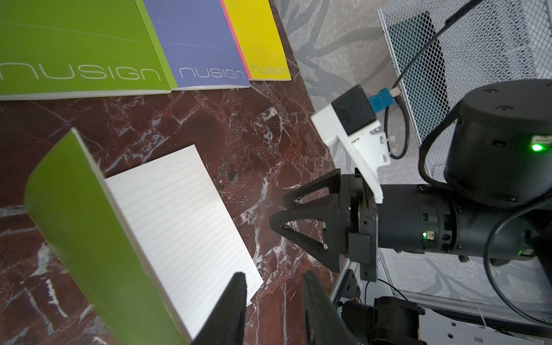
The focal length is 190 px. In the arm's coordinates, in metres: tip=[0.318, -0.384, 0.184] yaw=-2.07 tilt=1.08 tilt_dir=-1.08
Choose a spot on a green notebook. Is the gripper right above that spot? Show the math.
Green notebook: at (77, 48)
Spot straight below the gripper: (162, 265)
Offset right in the picture: about -0.113 m
Offset up in the picture: about 0.184 m
Picture right, in the arm's axes = (cos(yaw), sin(yaw)) = (cos(-2.07), sin(-2.07)) = (-0.479, -0.878)
Picture up, in the arm's axes = (-sin(yaw), cos(yaw)) = (0.878, -0.479)
Move = offset right * picture right + offset up * picture up = -0.113 * (-0.479, -0.878) + 0.184 * (0.878, -0.479) = (0.216, 0.011) m
Goal = tip + move = (0.318, -0.384) + (0.216, 0.011) = (0.534, -0.373) m
Distance to move = sqrt(0.216^2 + 0.011^2) = 0.216 m
Lined up (within 0.02 m)? 0.216 >= 0.02, so no
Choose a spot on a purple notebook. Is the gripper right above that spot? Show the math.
Purple notebook: at (190, 24)
Spot straight below the gripper: (162, 265)
Offset right in the picture: about -0.024 m, after correcting for the viewing angle (in raw pixels, the point is right of the landing spot)
Offset up in the picture: about 0.305 m
Picture right, in the arm's axes = (cos(yaw), sin(yaw)) = (cos(-2.07), sin(-2.07)) = (-0.479, -0.878)
Picture up, in the arm's axes = (-sin(yaw), cos(yaw)) = (0.878, -0.479)
Move = offset right * picture right + offset up * picture up = -0.024 * (-0.479, -0.878) + 0.305 * (0.878, -0.479) = (0.279, -0.125) m
Goal = tip + move = (0.318, -0.384) + (0.279, -0.125) = (0.597, -0.509) m
Distance to move = sqrt(0.279^2 + (-0.125)^2) = 0.306 m
Lined up (within 0.02 m)? 0.306 >= 0.02, so no
